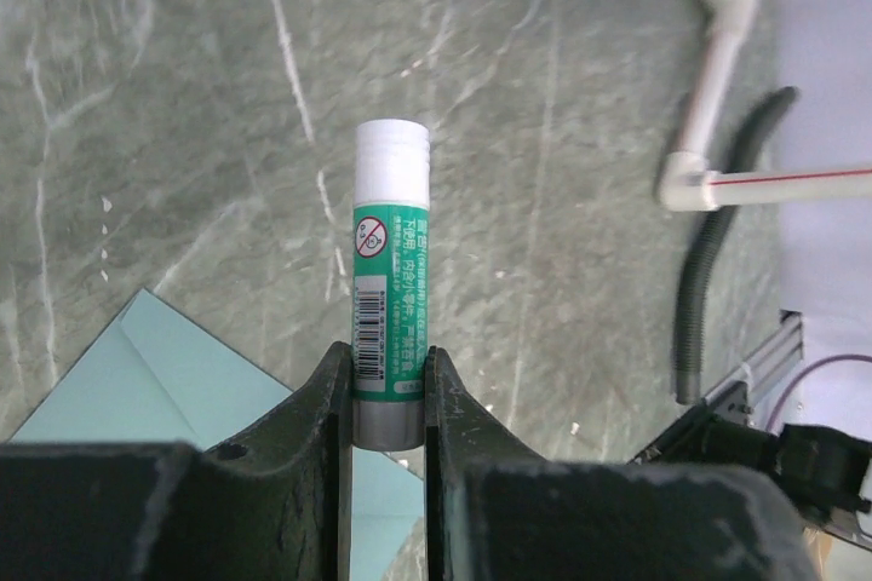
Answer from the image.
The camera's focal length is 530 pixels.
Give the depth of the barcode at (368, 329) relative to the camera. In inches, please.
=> about 5.0 inches
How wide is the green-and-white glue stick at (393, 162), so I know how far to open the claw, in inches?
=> about 0.7 inches
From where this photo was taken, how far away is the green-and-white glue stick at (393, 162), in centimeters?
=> about 12.7 centimeters
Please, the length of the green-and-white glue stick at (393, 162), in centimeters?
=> about 8.1 centimeters
